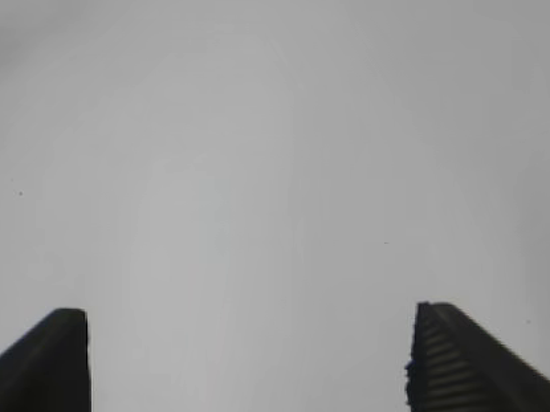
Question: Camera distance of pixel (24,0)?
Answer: The distance from the camera to pixel (24,0) is 56.2 centimeters.

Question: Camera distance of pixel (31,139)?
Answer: The distance from the camera to pixel (31,139) is 46.5 centimeters.

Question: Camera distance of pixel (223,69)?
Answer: The distance from the camera to pixel (223,69) is 51.7 centimeters.

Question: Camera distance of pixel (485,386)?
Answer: The distance from the camera to pixel (485,386) is 8.9 centimeters.

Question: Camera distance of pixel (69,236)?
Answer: The distance from the camera to pixel (69,236) is 41.6 centimeters.

